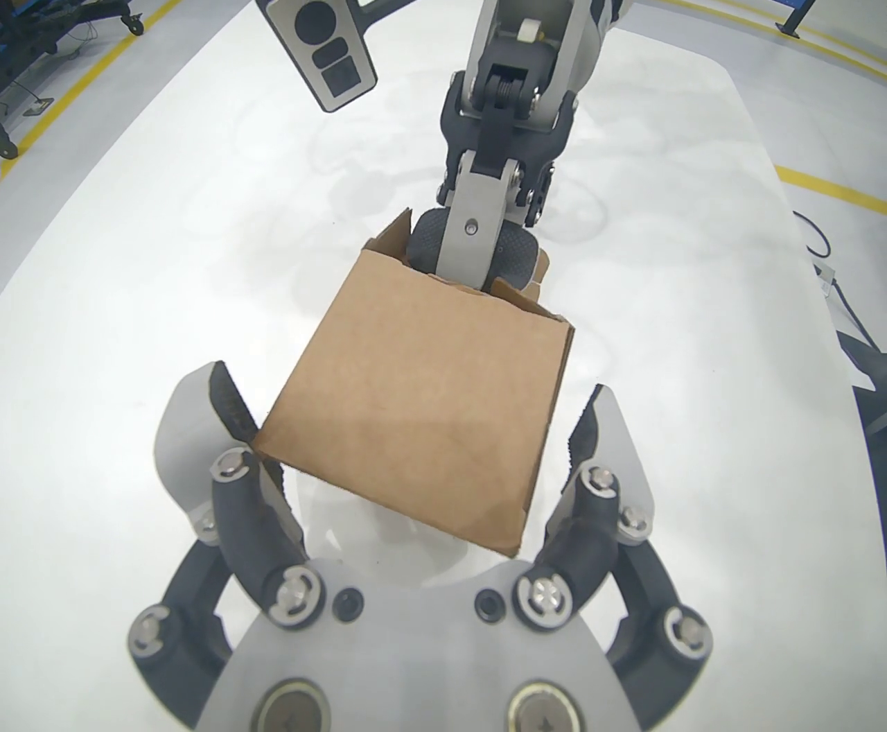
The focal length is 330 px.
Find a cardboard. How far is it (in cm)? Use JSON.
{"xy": [420, 395], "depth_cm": 10.5}
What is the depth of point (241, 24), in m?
0.330
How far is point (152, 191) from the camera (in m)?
0.234
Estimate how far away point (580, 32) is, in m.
0.108
